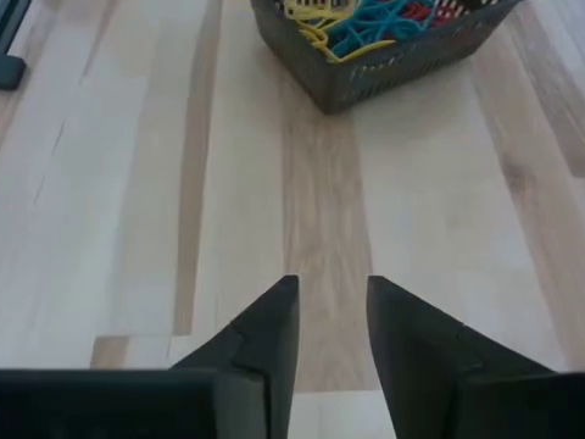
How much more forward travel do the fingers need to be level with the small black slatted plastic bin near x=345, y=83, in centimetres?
14.5 cm

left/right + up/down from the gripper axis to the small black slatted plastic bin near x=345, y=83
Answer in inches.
0.7 in right, 2.0 in up

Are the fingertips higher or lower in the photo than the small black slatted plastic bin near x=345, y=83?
lower

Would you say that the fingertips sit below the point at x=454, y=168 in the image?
yes

